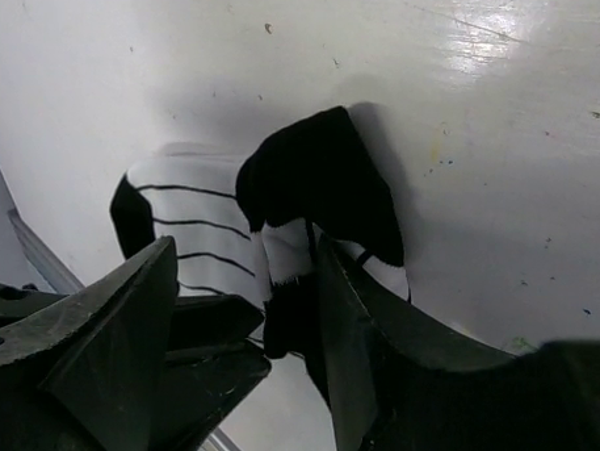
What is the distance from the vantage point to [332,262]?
12.5cm

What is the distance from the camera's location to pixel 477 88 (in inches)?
4.09

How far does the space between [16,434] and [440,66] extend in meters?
0.097

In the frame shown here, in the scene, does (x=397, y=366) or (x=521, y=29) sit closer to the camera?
(x=397, y=366)

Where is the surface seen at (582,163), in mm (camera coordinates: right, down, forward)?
(51, -11, 97)

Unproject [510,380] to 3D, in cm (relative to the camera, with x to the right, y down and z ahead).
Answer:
(1.6, 1.2, 4.1)

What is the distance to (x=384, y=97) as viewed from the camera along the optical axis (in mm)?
122

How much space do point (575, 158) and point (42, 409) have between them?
0.096 m

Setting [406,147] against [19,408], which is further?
[406,147]

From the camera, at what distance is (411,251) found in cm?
14.0

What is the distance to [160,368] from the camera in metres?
0.130

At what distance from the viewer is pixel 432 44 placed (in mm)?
106

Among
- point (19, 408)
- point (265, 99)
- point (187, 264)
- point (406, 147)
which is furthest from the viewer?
point (187, 264)

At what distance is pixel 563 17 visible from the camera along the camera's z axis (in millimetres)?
87

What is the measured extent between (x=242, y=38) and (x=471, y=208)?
8.1 cm

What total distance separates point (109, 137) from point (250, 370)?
15.7 centimetres

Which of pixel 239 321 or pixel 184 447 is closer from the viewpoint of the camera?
pixel 184 447

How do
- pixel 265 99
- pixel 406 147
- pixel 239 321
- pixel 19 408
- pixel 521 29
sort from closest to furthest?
pixel 19 408
pixel 521 29
pixel 406 147
pixel 265 99
pixel 239 321

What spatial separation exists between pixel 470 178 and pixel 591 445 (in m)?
0.089

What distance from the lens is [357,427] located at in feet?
0.287

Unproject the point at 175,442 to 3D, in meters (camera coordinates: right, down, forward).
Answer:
(-0.033, 0.057, 0.138)

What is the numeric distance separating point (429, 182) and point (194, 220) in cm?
10.8

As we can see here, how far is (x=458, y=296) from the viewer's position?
13.6 centimetres
